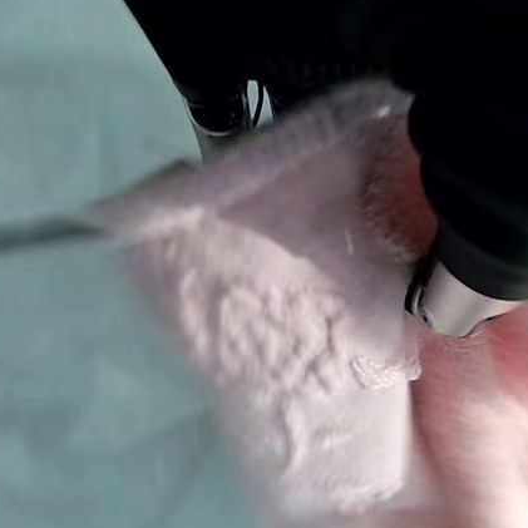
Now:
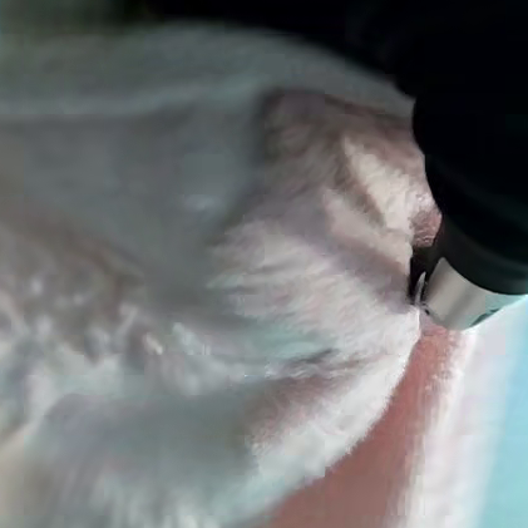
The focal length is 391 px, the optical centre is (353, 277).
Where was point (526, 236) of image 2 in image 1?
on the gripper
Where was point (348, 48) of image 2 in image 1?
on the gripper
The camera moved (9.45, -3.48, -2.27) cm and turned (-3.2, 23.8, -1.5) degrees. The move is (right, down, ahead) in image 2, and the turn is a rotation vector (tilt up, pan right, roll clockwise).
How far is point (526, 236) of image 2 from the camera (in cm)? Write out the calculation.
Same point in image 1: it moves with the camera, so can't triangulate
Depth by eye ≈ 8.1 cm
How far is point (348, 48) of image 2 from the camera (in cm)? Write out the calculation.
Same point in image 1: it moves with the camera, so can't triangulate
Depth by eye ≈ 9.0 cm
